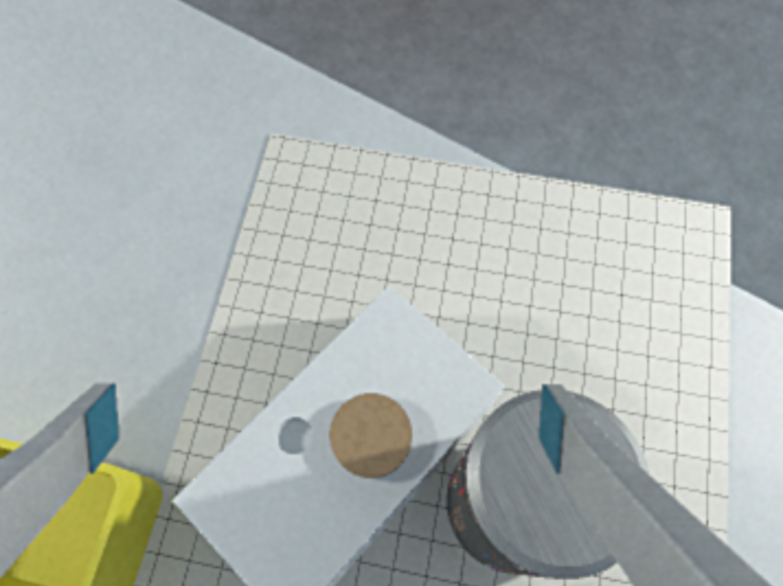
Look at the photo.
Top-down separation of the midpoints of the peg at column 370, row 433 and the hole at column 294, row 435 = 3.6 cm
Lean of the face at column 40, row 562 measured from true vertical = 90°
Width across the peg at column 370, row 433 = 3.9 cm
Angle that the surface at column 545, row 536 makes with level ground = 0°
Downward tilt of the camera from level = 69°
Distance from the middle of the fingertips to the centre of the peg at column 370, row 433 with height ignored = 2.1 cm
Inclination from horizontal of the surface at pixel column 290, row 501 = 0°
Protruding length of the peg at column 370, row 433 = 0.6 cm
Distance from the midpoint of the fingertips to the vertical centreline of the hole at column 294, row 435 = 3.9 cm
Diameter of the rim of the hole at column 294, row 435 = 1.8 cm
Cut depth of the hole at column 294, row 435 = 0.7 cm
